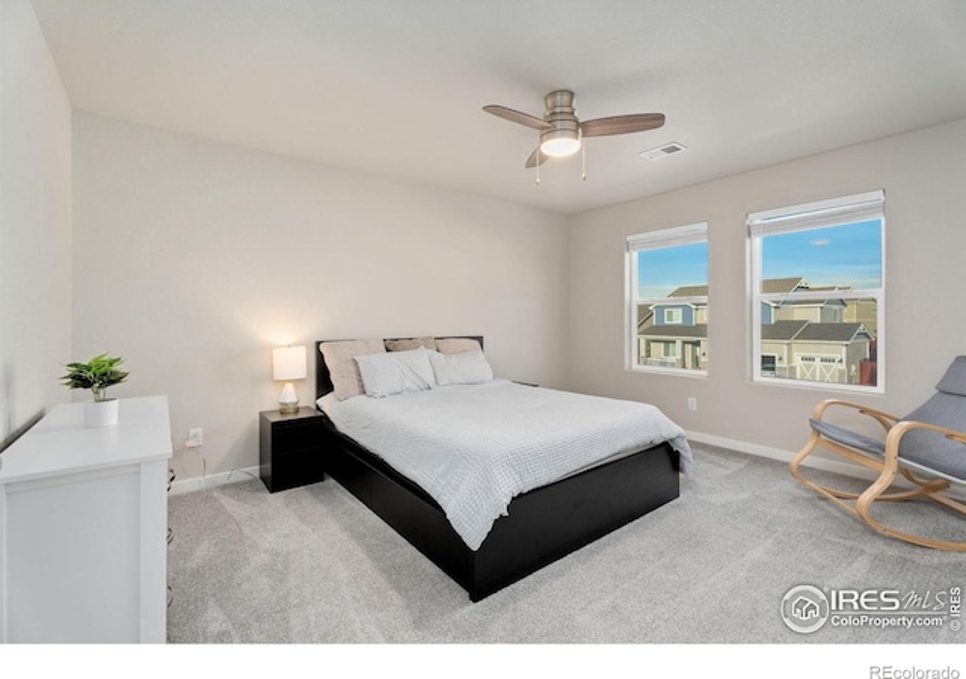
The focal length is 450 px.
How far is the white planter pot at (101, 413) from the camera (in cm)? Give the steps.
Opposite edges: (84, 413), (118, 413)
Physical size ≈ 12.8 cm
Apparent size = 118 − 84 = 34 px
Depth = focal length × physical size ÷ apparent size = 450 × 12.8 ÷ 34 = 169.4 cm
